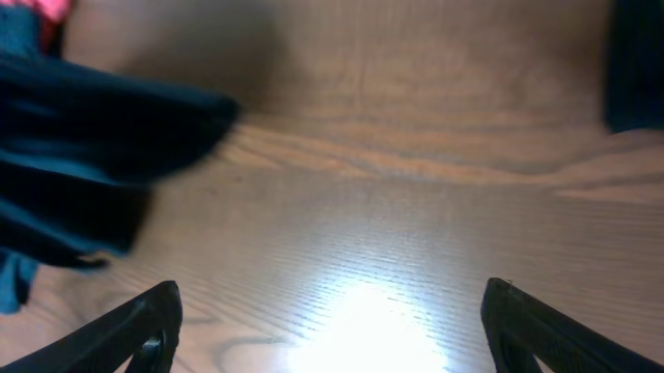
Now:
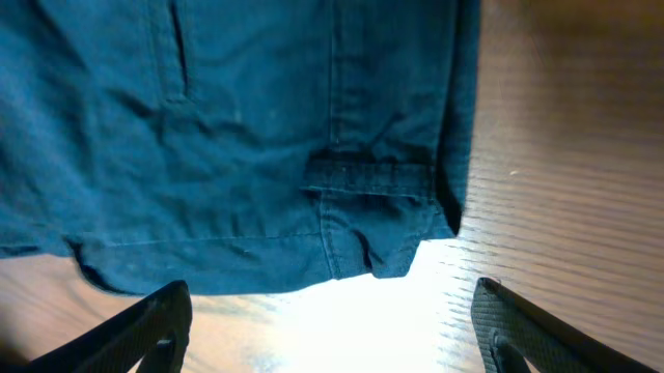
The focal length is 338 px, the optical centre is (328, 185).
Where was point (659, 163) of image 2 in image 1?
[481, 235]
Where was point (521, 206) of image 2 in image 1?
[431, 258]
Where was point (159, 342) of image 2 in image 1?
on the gripper
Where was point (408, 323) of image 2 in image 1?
[384, 336]
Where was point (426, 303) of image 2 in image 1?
[393, 320]
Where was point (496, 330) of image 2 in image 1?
on the gripper
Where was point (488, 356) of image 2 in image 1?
on the gripper
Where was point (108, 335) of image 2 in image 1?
on the gripper
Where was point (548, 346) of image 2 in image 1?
on the gripper
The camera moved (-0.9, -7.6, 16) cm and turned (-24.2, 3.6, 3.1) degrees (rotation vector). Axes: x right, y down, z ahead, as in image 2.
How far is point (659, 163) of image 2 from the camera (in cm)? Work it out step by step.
Same point in image 1: (481, 235)
Lens distortion: small
With the camera's turn undone = (481, 235) rotated by (24.2, -3.6, -3.1) degrees = (459, 82)
Disparity in x = 459 - 659 = -200 px
Pixels from centre = 459 - 328 = 131 px
Depth = (focal length × move right - pixels from centre × move ahead) / disparity = (338 × (-0.9) - 131 × 16) / (-200) = (-304.2 - 2096) / (-200) = -2400.2 / (-200) = 12.0 cm
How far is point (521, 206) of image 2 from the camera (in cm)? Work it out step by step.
Same point in image 1: (431, 258)
Lens distortion: small
With the camera's turn undone = (431, 258) rotated by (24.2, -3.6, -3.1) degrees = (408, 108)
Disparity in x = 408 - 521 = -113 px
Pixels from centre = 408 - 328 = 80 px
Depth = (focal length × move right - pixels from centre × move ahead) / disparity = (338 × (-0.9) - 80 × 16) / (-113) = (-304.2 - 1280) / (-113) = -1584.2 / (-113) = 14.0 cm
